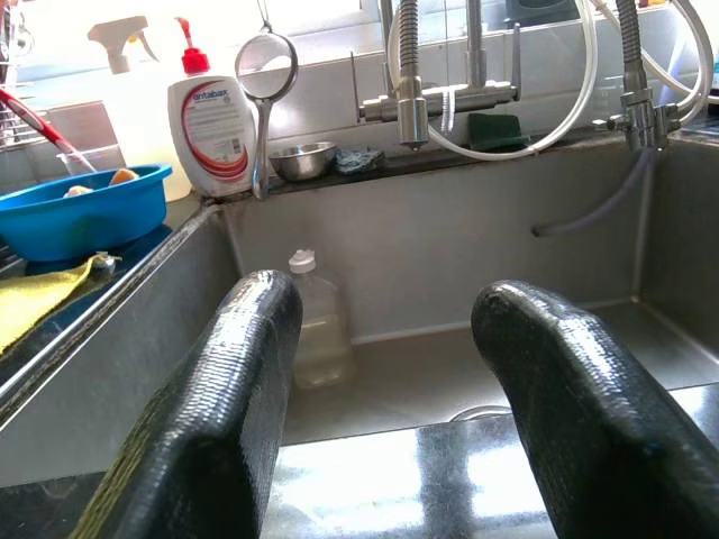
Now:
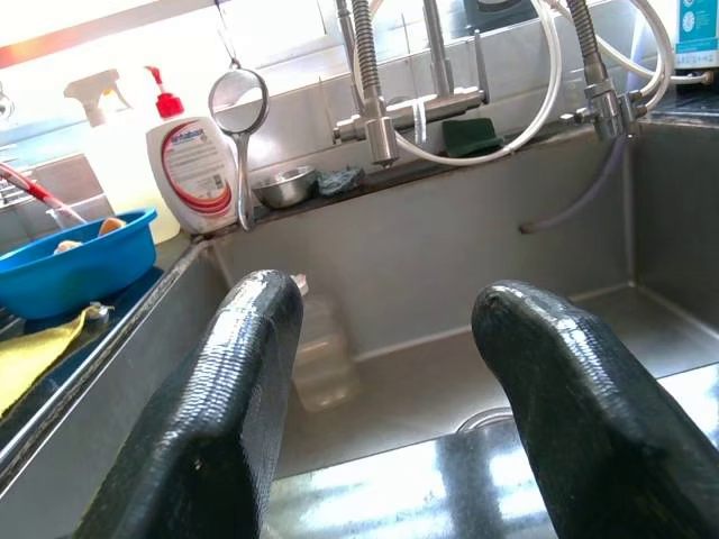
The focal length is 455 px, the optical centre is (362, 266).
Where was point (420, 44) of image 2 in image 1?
[456, 32]
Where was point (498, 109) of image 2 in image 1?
[525, 108]
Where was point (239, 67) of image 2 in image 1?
[271, 32]
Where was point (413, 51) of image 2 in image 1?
[449, 37]
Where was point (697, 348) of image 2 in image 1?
[693, 369]
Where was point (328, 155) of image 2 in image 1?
[350, 133]
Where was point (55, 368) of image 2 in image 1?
[58, 312]
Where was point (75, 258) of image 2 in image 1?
[84, 205]
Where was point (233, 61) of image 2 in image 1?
[265, 24]
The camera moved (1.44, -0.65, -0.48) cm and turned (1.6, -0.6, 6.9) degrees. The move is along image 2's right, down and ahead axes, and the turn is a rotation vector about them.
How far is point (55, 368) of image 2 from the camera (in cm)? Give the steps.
Match in image 1: (58, 312)
Lens distortion: small
Without the rotation = (58, 312) rotated by (-1.6, 0.6, -6.9) degrees = (72, 360)
Parallax in x = 72 − 55 = 17 px
Pixels from centre = 72 − 362 = -290 px
Depth = (focal length × move right − pixels from centre × move ahead) / parallax = (455 × 1.44 − (-290) × (-0.48)) / 17 = (655.2 − 139.2) / 17 = 516 / 17 = 30.4 cm
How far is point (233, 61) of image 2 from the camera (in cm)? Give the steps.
Match in image 1: (265, 24)
Lens distortion: small
Without the rotation = (265, 24) rotated by (-1.6, 0.6, -6.9) degrees = (244, 53)
Parallax in x = 244 − 233 = 11 px
Pixels from centre = 244 − 362 = -118 px
Depth = (focal length × move right − pixels from centre × move ahead) / parallax = (455 × 1.44 − (-118) × (-0.48)) / 11 = (655.2 − 56.64) / 11 = 598.56 / 11 = 54.4 cm
